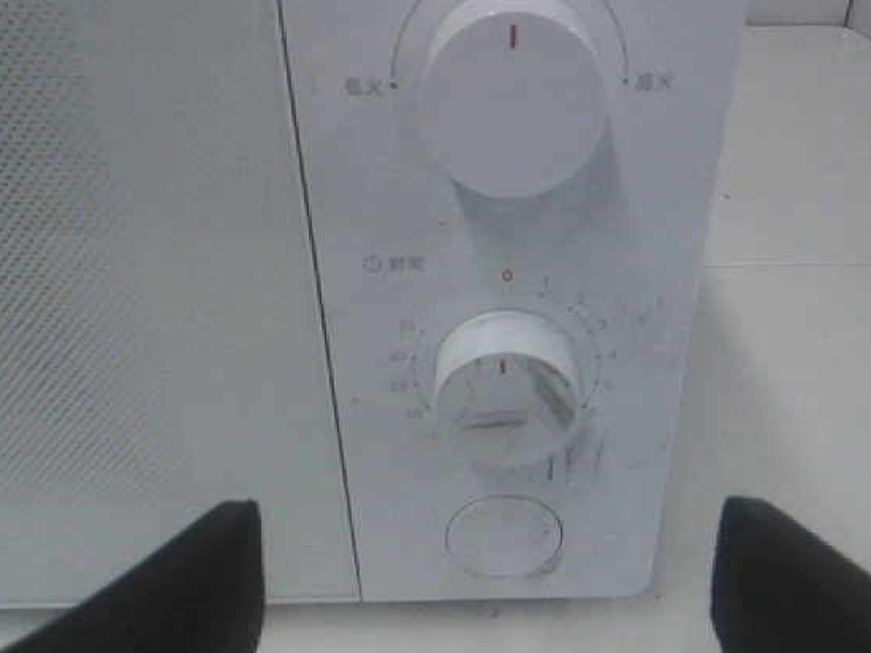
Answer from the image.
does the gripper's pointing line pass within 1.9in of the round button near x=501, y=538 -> no
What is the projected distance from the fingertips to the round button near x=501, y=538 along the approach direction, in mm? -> 105mm
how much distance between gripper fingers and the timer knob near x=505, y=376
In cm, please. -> 7.2cm
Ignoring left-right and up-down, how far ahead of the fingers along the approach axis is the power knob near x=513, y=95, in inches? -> 2.3in
